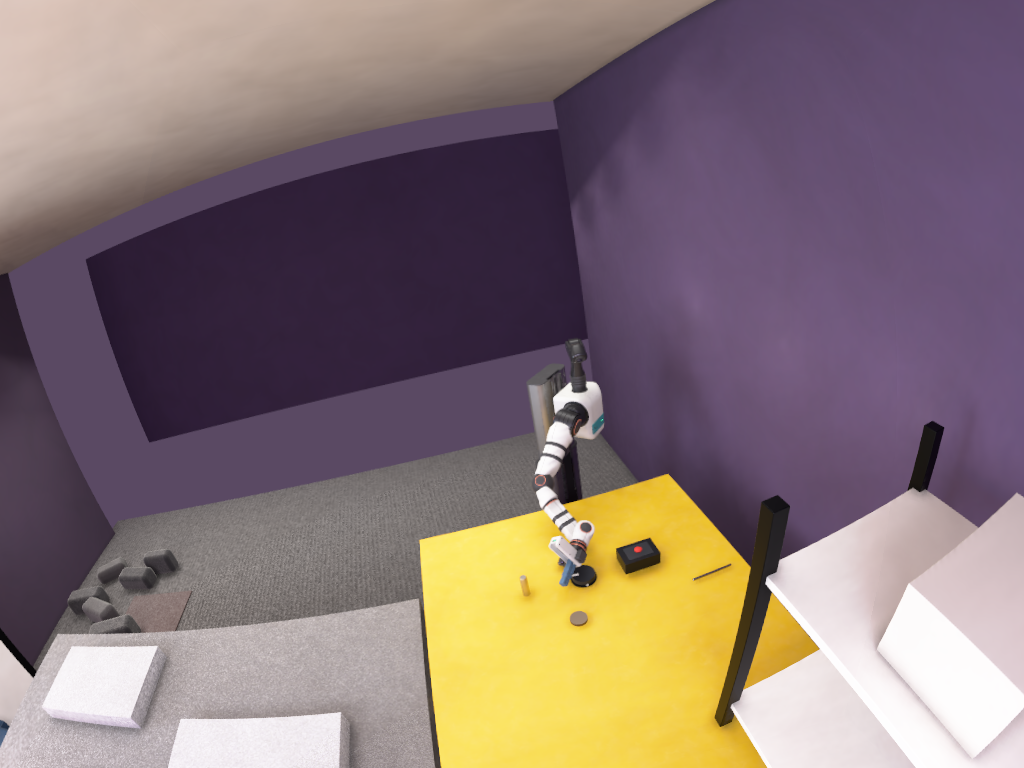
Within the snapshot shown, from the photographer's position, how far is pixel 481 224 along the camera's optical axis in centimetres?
554.7

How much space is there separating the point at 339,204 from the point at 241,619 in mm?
4408

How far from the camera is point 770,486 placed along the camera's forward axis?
172.6 centimetres

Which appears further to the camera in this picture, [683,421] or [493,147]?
[493,147]

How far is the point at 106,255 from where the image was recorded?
4.614 m

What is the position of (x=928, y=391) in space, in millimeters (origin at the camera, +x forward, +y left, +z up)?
(908, -1032, -19)

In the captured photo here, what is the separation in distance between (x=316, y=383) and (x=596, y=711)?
551.3 centimetres

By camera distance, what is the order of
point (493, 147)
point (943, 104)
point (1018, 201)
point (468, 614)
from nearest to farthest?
point (1018, 201) → point (943, 104) → point (468, 614) → point (493, 147)

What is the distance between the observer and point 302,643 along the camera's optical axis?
1481mm

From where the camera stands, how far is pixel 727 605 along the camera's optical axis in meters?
1.308

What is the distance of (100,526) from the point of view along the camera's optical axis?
131.48 inches

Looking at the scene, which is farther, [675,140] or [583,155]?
[583,155]

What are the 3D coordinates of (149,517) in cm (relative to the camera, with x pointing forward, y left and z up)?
(376.9, 355.3, -130.8)

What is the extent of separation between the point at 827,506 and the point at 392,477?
129.87 inches

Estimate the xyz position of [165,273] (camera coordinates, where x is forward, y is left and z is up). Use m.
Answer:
(4.911, 4.285, 1.367)

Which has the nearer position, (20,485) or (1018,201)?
(1018,201)

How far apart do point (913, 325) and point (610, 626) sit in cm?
119.7

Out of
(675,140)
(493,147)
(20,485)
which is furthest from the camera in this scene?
(493,147)

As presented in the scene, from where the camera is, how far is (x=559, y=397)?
6.535 ft

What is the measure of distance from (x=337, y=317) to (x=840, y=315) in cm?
538.6

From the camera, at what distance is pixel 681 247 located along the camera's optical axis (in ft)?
6.652

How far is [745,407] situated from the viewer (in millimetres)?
1818

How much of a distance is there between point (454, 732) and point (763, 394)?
1.535 metres
